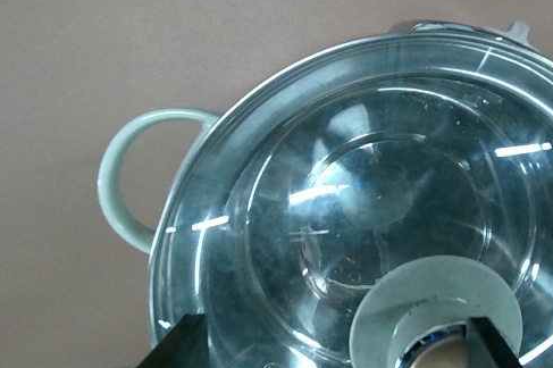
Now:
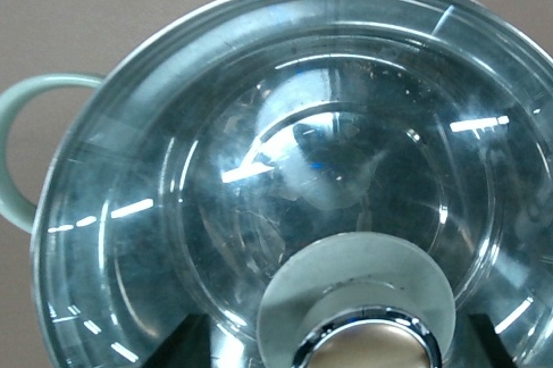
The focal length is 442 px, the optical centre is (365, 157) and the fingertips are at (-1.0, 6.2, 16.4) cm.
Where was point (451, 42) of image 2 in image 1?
[505, 82]
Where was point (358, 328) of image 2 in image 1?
[454, 341]
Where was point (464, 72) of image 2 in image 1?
[512, 104]
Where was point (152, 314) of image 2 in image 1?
[229, 327]
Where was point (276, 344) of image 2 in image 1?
[366, 353]
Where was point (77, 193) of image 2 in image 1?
[184, 215]
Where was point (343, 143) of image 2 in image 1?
[392, 168]
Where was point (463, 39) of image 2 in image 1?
[517, 79]
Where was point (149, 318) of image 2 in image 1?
[227, 332]
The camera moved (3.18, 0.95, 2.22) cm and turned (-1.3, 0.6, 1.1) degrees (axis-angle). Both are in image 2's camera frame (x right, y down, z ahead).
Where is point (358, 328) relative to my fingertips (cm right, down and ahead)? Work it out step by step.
In image 1: (454, 341)
Lens distortion: small
Without the rotation = (454, 341) rotated by (1.3, -0.6, -1.1) degrees = (452, 327)
Disparity in x = 452 - 358 = 94 px
Pixels from centre = 452 - 365 = 87 px
Depth = (focal length × move right - pixels from centre × move ahead) / disparity = (442 × 3.18 - 87 × 2.22) / 94 = (1405.56 - 193.14) / 94 = 1212.42 / 94 = 12.9 cm
Right of the camera = (x - centre x) × depth / focal length = (358 - 365) × 12.9 / 442 = -0.2 cm
Down from the camera = (y - centre y) × depth / focal length = (328 - 157) × 12.9 / 442 = 5.0 cm
From the fingertips = (right, down, depth) - fingertips = (-0.2, 5.0, 12.9) - (-1.0, 6.2, 16.4) = (0.8, -1.2, -3.5) cm
Between the fingers? maybe
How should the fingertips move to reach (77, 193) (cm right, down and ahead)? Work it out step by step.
In image 1: (184, 215)
Lens distortion: small
Without the rotation = (184, 215) rotated by (1.3, -0.6, -1.1) degrees = (180, 209)
Disparity in x = 180 - 77 = 103 px
Pixels from centre = 180 - 365 = -185 px
Depth = (focal length × move right - pixels from centre × move ahead) / disparity = (442 × 3.18 - (-185) × 2.22) / 103 = (1405.56 - (-410.7)) / 103 = 1816.26 / 103 = 17.6 cm
Right of the camera ≈ -11.6 cm
Down from the camera ≈ 1.5 cm
From the fingertips = (right, down, depth) - fingertips = (-11.6, 1.5, 17.6) - (-1.0, 6.2, 16.4) = (-10.6, -4.7, 1.2) cm
Between the fingers? no
